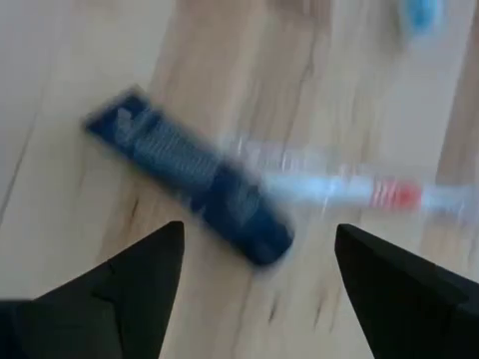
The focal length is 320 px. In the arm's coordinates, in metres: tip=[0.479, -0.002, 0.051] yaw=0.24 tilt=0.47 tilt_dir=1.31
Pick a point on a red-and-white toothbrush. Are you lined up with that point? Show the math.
Red-and-white toothbrush: pixel (389, 192)
Going straight down, the gripper lands at: (232, 226)
Offset right in the image ≈ 0.090 m
Offset up in the image ≈ 0.016 m
Image right, in the arm's axes = (cos(yaw), sin(yaw)) = (cos(0.24), sin(0.24)) = (0.971, 0.238)
Image up, in the arm's axes = (-sin(yaw), cos(yaw)) = (-0.238, 0.971)
Move = offset right × image right + offset up × image up = 0.090 × (0.971, 0.238) + 0.016 × (-0.238, 0.971) = (0.084, 0.037) m
Goal = tip + move = (0.479, -0.002) + (0.084, 0.037) = (0.563, 0.035) m
Distance to move = √(0.084² + 0.037²) = 0.092 m
Lined up (within 0.02 m)? 0.092 ≥ 0.02, so no
